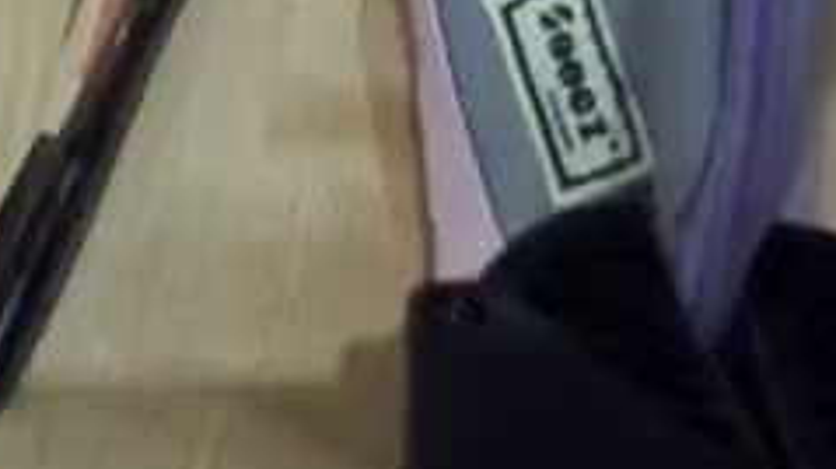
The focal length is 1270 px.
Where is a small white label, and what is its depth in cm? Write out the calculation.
Position in the image: (547, 5)
Edge pixels: (520, 96), (616, 62)
Apparent size = √((616 − 520)² + (96 − 62)²) = 102 px
Physical size ≈ 1.7 cm
Distance from the camera = focal length × physical size ÷ apparent size = 1270 × 1.7 ÷ 102 = 21.2 cm
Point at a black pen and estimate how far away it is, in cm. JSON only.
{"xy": [19, 271], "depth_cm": 23.9}
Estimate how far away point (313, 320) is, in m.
0.247
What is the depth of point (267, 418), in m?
0.241
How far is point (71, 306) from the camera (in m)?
0.245
